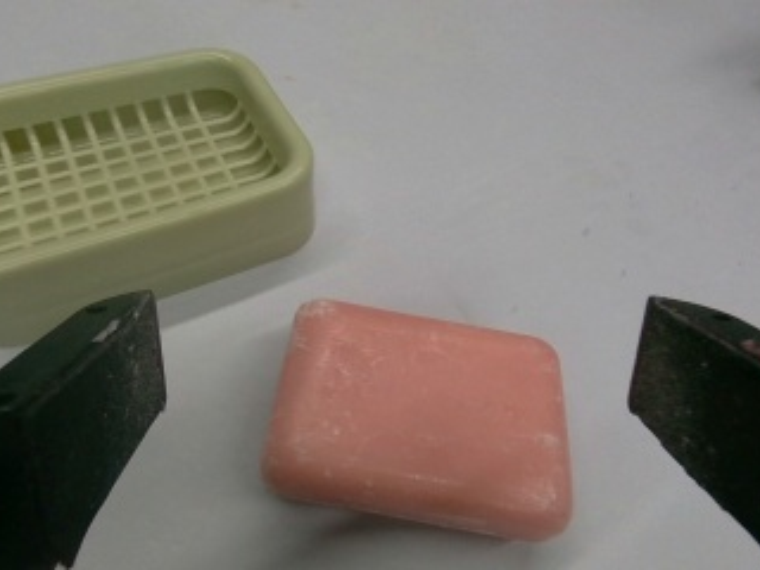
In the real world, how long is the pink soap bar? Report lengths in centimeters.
It measures roughly 7.3 centimeters.
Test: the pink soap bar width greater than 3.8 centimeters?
Yes
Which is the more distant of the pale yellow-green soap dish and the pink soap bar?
The pale yellow-green soap dish, by depth.
